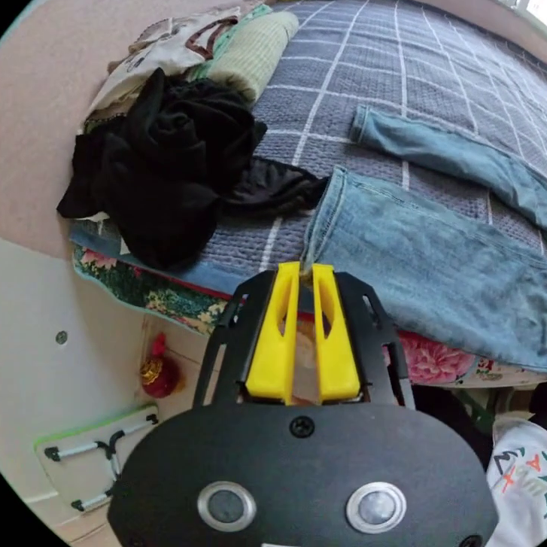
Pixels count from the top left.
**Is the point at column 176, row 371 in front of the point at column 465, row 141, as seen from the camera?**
no

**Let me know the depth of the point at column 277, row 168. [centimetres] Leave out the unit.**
32

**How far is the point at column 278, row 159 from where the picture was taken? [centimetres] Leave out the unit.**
34

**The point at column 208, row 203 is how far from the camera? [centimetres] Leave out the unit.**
27

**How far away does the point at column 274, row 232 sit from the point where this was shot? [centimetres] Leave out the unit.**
30

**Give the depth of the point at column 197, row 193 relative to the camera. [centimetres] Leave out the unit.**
27

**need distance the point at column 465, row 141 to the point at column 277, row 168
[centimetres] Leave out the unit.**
40

